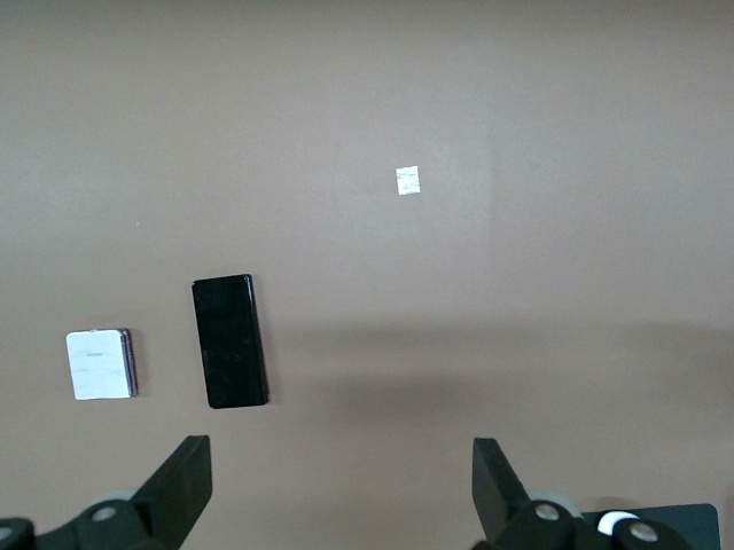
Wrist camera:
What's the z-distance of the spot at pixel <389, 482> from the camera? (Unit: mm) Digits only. 533
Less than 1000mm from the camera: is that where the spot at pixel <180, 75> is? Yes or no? yes
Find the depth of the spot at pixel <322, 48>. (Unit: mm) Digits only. 496
